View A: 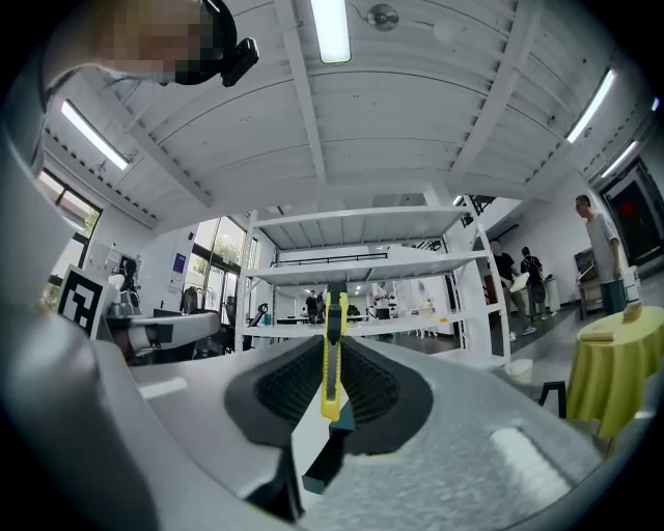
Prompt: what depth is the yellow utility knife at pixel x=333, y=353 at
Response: Roughly 0.10 m

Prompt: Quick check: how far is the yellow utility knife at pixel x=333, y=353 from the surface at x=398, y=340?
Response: Roughly 4.23 m

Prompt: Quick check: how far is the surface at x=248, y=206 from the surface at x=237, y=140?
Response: Roughly 0.94 m

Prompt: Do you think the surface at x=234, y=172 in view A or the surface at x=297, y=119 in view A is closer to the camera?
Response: The surface at x=297, y=119 in view A

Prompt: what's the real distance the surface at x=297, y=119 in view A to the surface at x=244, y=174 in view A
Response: Roughly 1.02 m

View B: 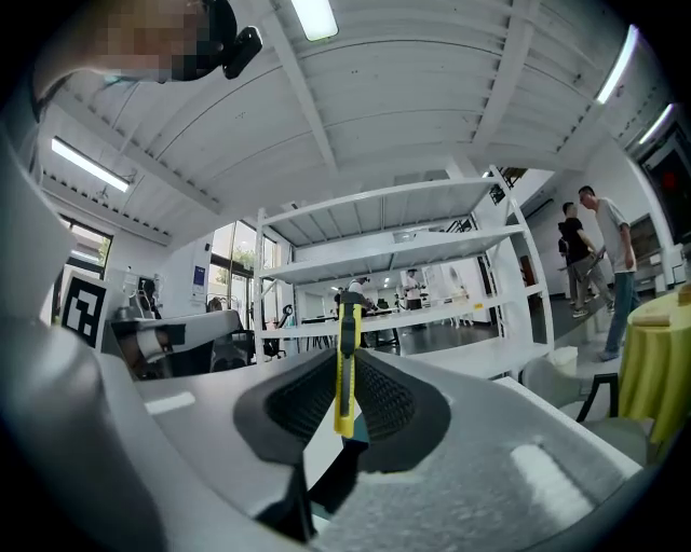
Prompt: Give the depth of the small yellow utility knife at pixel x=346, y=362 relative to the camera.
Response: Roughly 0.10 m

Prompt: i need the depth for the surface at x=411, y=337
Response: Roughly 3.43 m

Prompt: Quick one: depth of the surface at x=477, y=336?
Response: Roughly 2.24 m

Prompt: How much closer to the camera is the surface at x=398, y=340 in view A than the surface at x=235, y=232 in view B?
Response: 1.55 m

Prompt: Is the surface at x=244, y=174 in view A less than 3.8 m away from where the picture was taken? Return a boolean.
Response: True

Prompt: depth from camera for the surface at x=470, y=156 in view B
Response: Roughly 1.46 m

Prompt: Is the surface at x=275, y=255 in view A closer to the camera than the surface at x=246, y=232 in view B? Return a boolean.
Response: True

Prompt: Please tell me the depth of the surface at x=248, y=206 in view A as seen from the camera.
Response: Roughly 2.06 m

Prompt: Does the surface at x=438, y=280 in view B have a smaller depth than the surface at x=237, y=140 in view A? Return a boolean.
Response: False

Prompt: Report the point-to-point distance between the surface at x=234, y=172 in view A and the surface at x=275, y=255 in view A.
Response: Roughly 1.28 m

